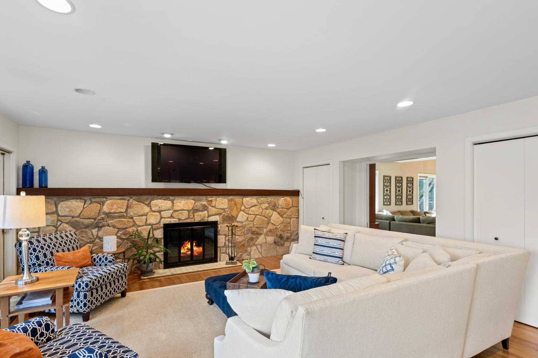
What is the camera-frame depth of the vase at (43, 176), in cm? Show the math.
Edge pixels: (43, 166), (43, 187)
Actual size across the line of sight ≈ 33.2 cm
Size in the image = 187 - 166 = 21 px
Focal length ≈ 260 px
Depth = focal length · actual size / size in the image = 260 · 33.2 / 21 = 411.0 cm
